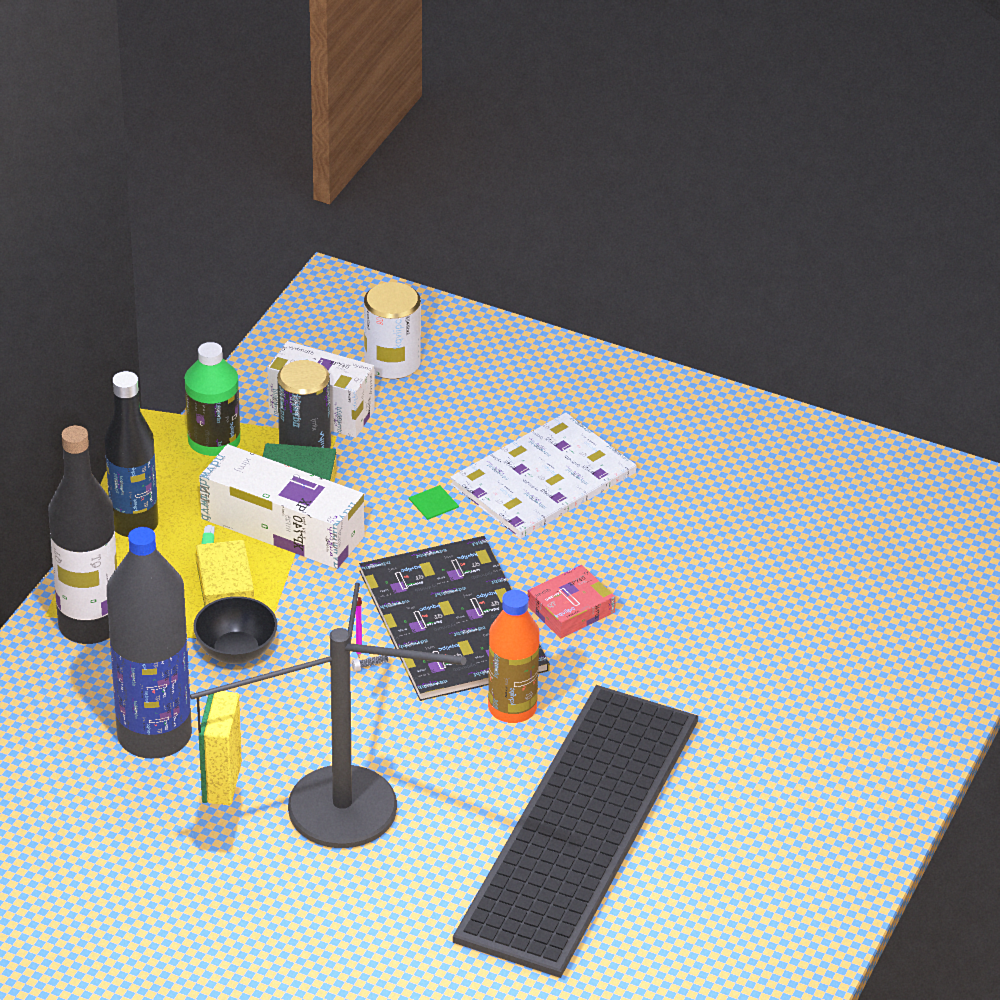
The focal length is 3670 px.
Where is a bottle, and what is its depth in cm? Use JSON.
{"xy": [81, 544], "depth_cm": 431.3}
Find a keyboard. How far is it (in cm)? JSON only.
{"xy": [576, 831], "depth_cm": 418.5}
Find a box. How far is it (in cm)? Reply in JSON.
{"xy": [571, 601], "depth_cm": 445.2}
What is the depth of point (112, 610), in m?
4.148
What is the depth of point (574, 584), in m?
4.475
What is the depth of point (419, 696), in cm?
436.4
